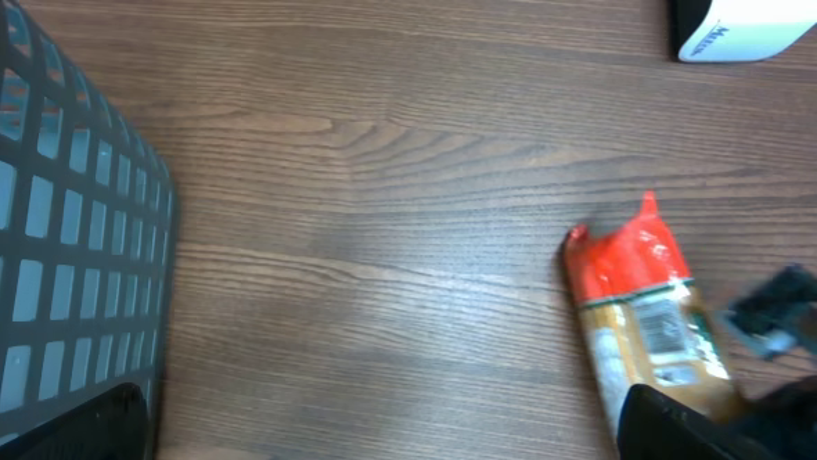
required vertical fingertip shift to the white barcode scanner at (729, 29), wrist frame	7 centimeters up
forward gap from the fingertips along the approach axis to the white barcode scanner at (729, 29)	32 centimeters
